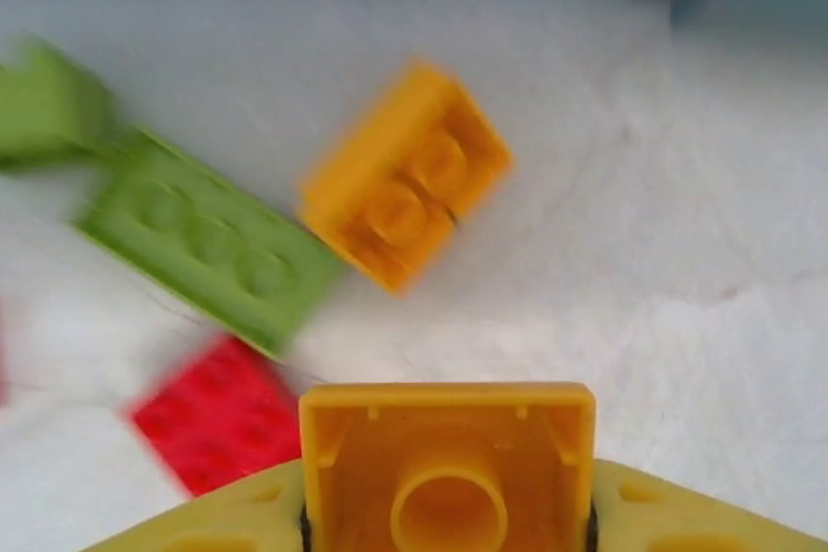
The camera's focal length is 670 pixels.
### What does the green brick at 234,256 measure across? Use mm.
31 mm

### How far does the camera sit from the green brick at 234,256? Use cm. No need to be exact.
17 cm

